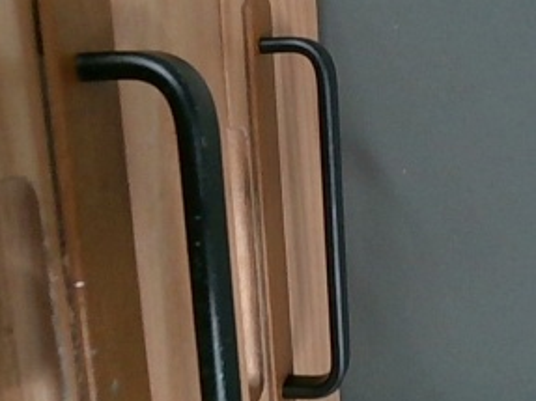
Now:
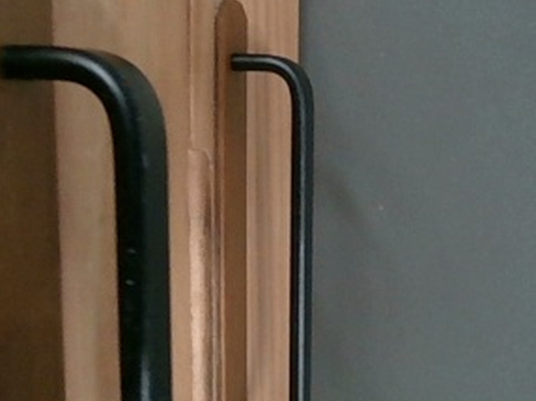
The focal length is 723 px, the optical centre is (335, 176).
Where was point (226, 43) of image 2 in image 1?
[254, 29]
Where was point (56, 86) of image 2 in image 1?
[120, 85]
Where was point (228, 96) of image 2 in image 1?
[259, 77]
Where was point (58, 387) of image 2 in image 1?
[140, 337]
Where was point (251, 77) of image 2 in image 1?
[277, 58]
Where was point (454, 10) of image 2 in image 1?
out of view
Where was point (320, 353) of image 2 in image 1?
[355, 309]
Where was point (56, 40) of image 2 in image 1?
[117, 45]
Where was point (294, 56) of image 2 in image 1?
[314, 35]
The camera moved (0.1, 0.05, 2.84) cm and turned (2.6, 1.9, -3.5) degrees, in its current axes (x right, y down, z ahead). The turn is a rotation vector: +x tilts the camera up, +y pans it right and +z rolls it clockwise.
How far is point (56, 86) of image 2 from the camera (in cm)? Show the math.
Same point in image 1: (120, 85)
Lens distortion: small
Without the rotation = (120, 85) rotated by (-2.6, -1.9, 3.5) degrees = (100, 104)
Parallax in x = 100 - 56 = 44 px
Pixels from centre = 100 - 335 = -235 px
Depth = (focal length * move right - pixels from centre * move ahead) / parallax = (723 * 0.1 - (-235) * 2.84) / 44 = (72.3 - (-667.4)) / 44 = 739.7 / 44 = 16.8 cm
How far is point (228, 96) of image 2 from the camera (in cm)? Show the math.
Same point in image 1: (259, 77)
Lens distortion: small
Without the rotation = (259, 77) rotated by (-2.6, -1.9, 3.5) degrees = (240, 105)
Parallax in x = 240 - 228 = 12 px
Pixels from centre = 240 - 335 = -95 px
Depth = (focal length * move right - pixels from centre * move ahead) / parallax = (723 * 0.1 - (-95) * 2.84) / 12 = (72.3 - (-269.8)) / 12 = 342.1 / 12 = 28.5 cm
